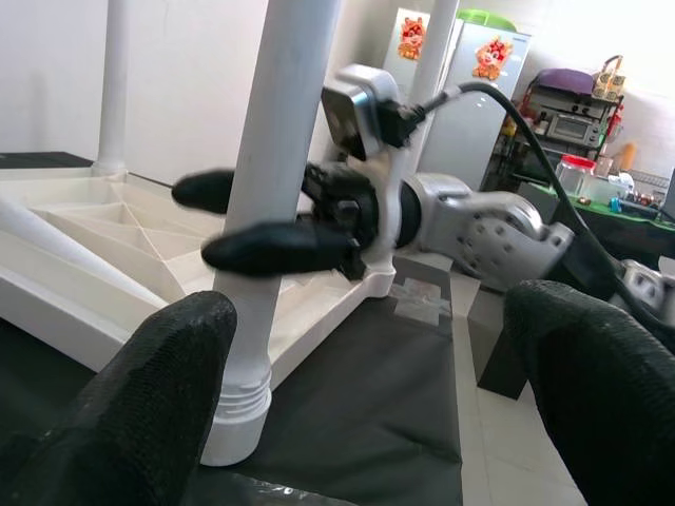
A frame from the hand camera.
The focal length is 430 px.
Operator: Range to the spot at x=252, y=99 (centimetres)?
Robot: 21.2
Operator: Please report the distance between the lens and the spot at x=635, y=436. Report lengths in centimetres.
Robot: 6.2
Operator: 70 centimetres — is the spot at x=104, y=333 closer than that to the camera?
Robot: Yep
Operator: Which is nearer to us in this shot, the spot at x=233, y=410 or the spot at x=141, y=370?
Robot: spot at x=141, y=370
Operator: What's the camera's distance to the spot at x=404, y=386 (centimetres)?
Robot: 39.1
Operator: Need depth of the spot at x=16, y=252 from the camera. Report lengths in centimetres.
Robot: 36.7
